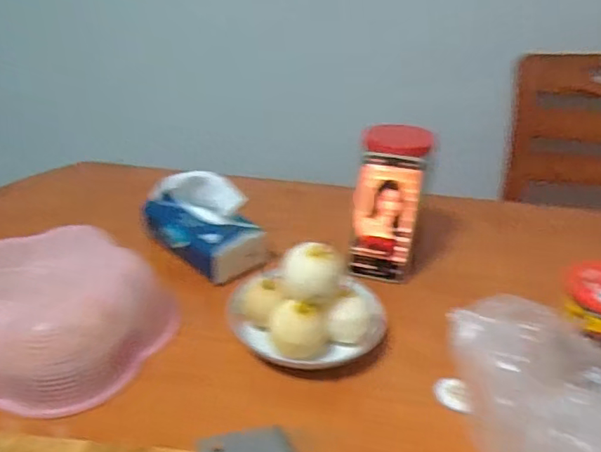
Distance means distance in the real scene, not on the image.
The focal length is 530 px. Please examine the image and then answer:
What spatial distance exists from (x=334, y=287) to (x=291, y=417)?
143 mm

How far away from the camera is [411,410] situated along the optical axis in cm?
52.7

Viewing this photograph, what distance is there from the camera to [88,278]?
57.6cm

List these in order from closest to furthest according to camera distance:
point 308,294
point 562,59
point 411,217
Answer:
point 308,294 < point 411,217 < point 562,59

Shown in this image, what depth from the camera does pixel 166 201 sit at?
2.375 feet

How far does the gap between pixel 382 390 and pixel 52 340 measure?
1.142 ft

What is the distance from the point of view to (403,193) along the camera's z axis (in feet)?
2.231

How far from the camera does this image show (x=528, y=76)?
1.367 metres

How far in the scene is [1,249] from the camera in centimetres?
59.5

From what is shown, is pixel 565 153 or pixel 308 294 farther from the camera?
pixel 565 153

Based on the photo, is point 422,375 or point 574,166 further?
point 574,166

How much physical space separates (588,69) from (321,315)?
1123mm

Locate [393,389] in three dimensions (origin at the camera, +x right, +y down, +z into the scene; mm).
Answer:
(96, 170, 547)

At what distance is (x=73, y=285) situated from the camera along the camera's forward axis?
0.564 metres

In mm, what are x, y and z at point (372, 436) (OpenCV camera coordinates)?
(68, 199, 498)

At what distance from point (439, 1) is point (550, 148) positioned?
46.3cm

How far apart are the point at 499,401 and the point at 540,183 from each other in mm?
1202

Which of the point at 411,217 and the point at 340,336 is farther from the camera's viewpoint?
the point at 411,217

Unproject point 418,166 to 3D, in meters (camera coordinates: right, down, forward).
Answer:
(0.145, -0.073, 0.678)

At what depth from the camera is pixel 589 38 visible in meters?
1.410

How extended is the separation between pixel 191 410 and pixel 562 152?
49.32 inches

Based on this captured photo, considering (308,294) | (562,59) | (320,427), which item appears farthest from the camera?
(562,59)

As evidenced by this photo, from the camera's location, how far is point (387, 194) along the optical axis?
0.681 meters
